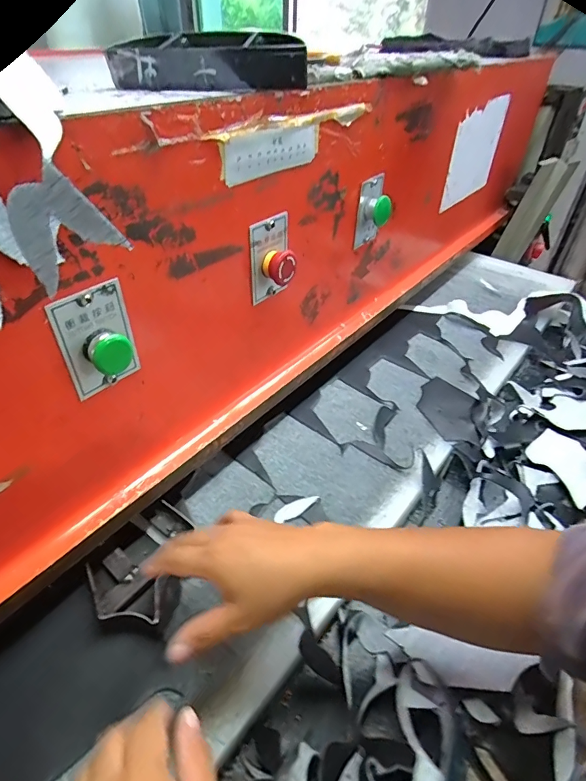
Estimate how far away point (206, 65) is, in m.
0.379
